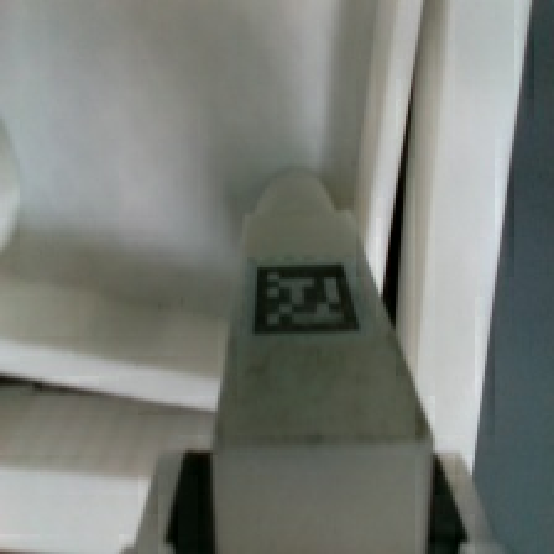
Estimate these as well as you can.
[request] Compute the norm of the vector from the surface at (x=144, y=87) to the surface at (x=325, y=196).
[reply] 6.4 cm
[request] Is it the case that the surface at (x=478, y=119) is closer to the camera than the surface at (x=206, y=226)?
[reply] yes
[request] the camera and the surface at (x=520, y=231) less than 20 cm apart?
[reply] yes
[request] Estimate the camera's range to the surface at (x=144, y=87).
[reply] 13.3 cm
[request] Say the depth of the surface at (x=325, y=196).
[reply] 13.0 cm
